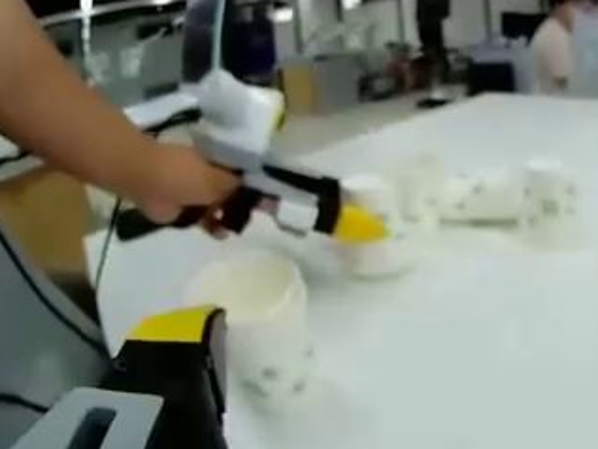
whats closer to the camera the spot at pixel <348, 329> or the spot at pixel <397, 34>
spot at pixel <348, 329>
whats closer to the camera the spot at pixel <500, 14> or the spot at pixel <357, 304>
spot at pixel <357, 304>
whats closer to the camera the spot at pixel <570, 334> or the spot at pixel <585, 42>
spot at pixel <570, 334>
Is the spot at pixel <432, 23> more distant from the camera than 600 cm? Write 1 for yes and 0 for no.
0
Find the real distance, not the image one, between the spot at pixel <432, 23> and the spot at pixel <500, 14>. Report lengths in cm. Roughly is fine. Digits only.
95
